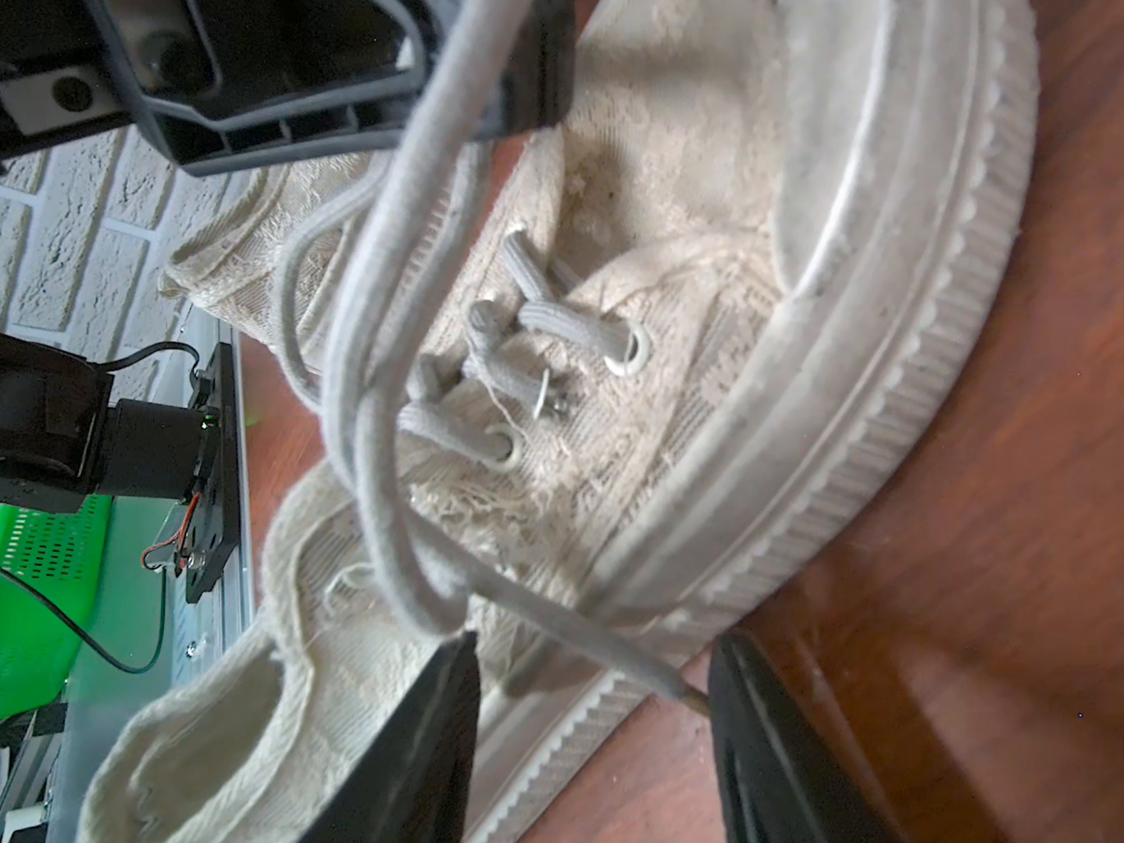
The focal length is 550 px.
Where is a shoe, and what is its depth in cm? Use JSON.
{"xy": [698, 331], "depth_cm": 8.2}
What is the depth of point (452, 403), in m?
0.107
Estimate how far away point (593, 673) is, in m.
0.111
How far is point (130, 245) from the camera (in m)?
0.582
